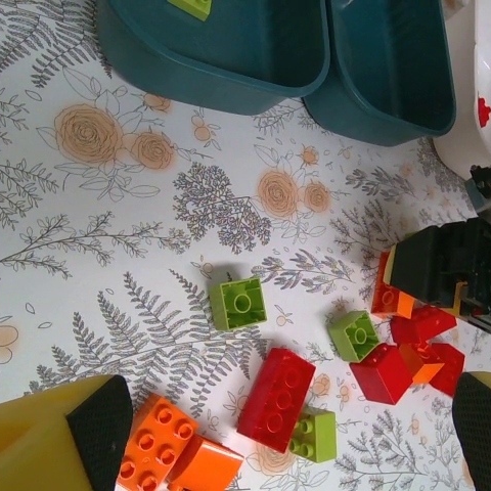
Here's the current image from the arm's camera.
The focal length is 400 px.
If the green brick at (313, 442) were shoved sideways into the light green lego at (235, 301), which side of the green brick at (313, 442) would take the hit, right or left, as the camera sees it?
Left.

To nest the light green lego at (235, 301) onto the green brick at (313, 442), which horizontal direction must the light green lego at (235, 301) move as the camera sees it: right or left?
Right.

